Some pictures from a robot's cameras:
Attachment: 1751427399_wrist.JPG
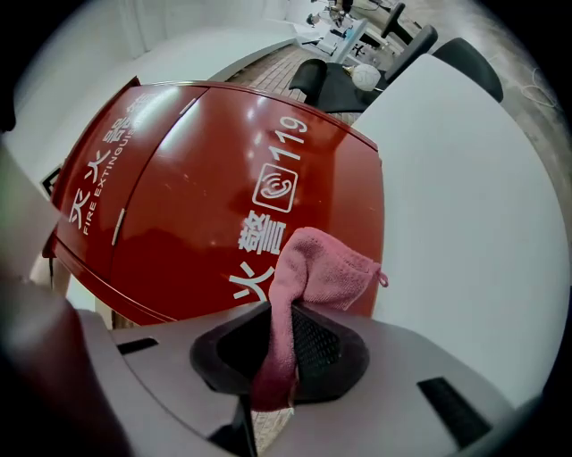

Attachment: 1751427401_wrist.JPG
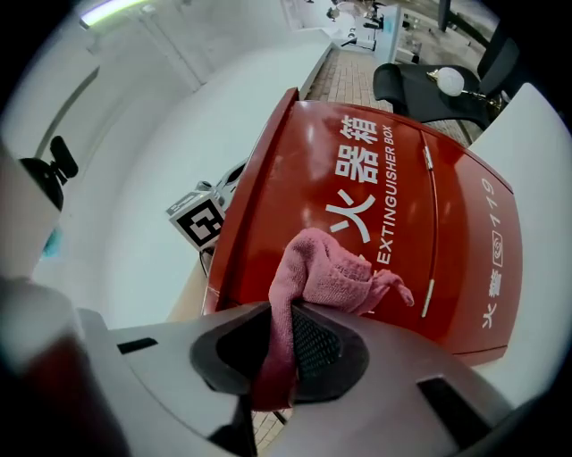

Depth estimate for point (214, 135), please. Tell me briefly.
Roughly 0.596 m from the viewpoint.
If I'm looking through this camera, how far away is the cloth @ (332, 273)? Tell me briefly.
I'd estimate 0.098 m.
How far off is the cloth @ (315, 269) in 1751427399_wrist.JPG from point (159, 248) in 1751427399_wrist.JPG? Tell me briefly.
The distance is about 0.135 m.
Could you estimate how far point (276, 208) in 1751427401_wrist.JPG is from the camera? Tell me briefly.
Roughly 0.131 m.
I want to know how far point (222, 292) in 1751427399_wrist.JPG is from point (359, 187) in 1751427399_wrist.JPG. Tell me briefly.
Somewhere around 0.193 m.
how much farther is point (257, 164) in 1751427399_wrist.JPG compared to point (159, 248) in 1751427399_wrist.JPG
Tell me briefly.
Looks like 0.031 m.
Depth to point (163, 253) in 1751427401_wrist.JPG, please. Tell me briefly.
Around 0.514 m.
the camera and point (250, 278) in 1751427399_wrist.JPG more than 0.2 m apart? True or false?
False
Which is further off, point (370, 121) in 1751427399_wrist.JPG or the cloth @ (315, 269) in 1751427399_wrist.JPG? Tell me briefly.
It would be point (370, 121) in 1751427399_wrist.JPG.
